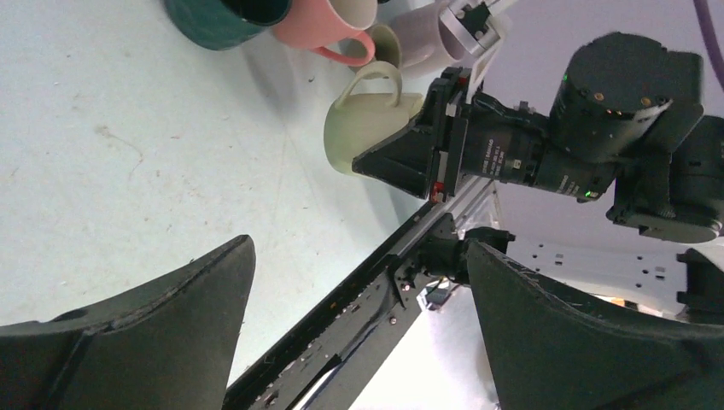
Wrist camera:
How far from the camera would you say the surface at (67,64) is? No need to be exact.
Roughly 28 cm from the viewpoint.
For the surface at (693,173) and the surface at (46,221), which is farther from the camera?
The surface at (46,221) is farther.
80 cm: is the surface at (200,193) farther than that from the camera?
no
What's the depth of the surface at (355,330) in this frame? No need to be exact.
The depth is 50 cm.
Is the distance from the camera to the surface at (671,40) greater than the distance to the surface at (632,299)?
yes
